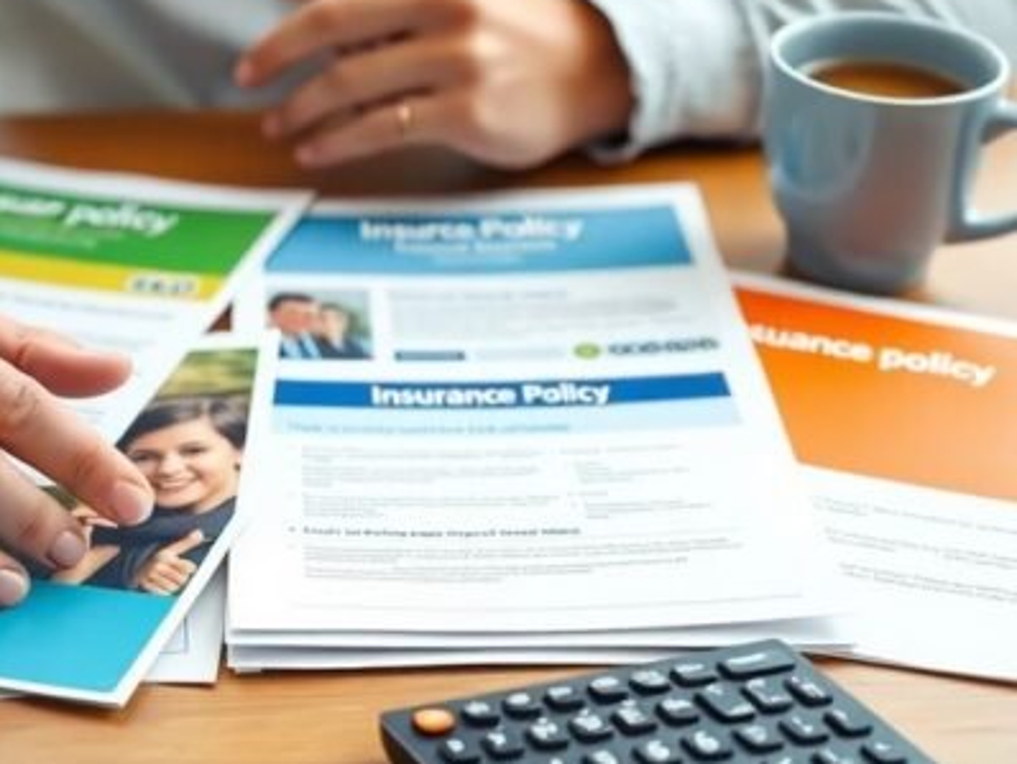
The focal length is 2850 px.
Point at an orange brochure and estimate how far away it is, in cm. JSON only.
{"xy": [990, 491], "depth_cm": 102.5}
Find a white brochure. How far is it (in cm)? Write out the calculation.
Position in the image: (514, 425)
Edge pixels: (259, 404), (790, 456)
Span in pixels = √((790 - 259)² + (456 - 404)²) = 534 px
Physical span ≈ 19.6 cm
Distance = focal length × physical span / span in pixels = 2850 × 19.6 / 534 = 104.6 cm
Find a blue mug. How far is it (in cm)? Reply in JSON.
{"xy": [890, 146], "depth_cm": 113.8}
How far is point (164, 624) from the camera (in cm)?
94.9
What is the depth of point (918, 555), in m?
0.990
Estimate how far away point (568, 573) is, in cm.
97.2
